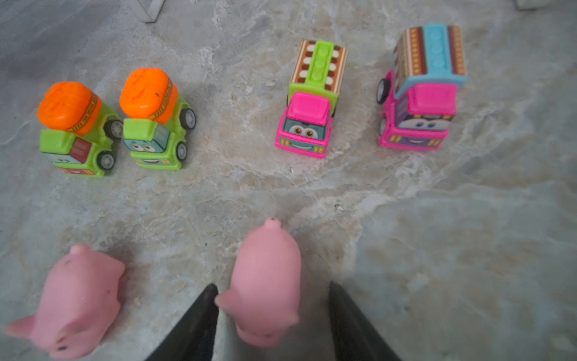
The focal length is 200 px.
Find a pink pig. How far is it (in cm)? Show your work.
Position in the image: (79, 307)
Endpoints: (45, 283), (105, 331)
Size in the image = sqrt((105 - 45)^2 + (331 - 283)^2) = 77 px
True size ≈ 3.6 cm
Depth = focal length * true size / size in the image = 200 * 3.6 / 77 = 9.4 cm
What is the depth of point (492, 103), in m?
0.115
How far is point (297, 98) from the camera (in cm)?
9.9
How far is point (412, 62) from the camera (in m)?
0.094
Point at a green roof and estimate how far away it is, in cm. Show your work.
Position in the image: (139, 129)
Endpoints: (123, 128), (155, 130)
Size in the image = sqrt((155 - 123)^2 + (130 - 128)^2) = 32 px
True size ≈ 1.7 cm
Depth = focal length * true size / size in the image = 200 * 1.7 / 32 = 10.6 cm
